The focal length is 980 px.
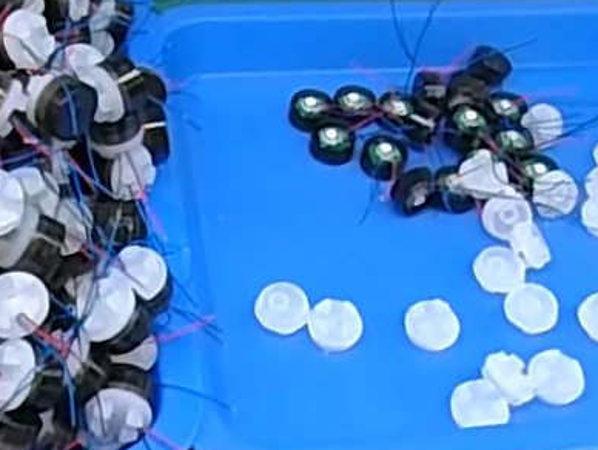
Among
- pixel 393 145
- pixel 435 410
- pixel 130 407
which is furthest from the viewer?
pixel 393 145

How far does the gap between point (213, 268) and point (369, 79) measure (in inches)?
5.29

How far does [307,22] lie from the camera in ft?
1.552

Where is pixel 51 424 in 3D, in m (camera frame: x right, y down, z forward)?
(-0.081, 0.065, 0.322)

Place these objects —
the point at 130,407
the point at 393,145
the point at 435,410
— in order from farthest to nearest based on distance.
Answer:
the point at 393,145 → the point at 435,410 → the point at 130,407

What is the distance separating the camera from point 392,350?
1.290 ft

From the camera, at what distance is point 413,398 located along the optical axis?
0.377m

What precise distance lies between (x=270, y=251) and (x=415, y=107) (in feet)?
0.360

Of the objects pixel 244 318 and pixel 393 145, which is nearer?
pixel 244 318

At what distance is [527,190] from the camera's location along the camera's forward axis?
443mm

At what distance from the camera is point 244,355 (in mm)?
379

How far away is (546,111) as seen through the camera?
47.3cm

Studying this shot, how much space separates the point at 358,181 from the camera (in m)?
0.445

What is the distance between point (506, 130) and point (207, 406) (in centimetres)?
21.6

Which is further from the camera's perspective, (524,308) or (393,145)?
(393,145)

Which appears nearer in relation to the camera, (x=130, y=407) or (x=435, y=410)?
(x=130, y=407)

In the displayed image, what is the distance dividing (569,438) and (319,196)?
0.145m

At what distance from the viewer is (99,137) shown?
1.175ft

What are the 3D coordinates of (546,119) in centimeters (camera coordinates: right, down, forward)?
(11.9, -5.1, 47.0)

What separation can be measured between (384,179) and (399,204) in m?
0.017

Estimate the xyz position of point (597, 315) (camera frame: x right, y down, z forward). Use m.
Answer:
(0.121, 0.036, 0.406)

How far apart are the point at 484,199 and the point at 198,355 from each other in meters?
0.157

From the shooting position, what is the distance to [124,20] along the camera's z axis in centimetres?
46.1
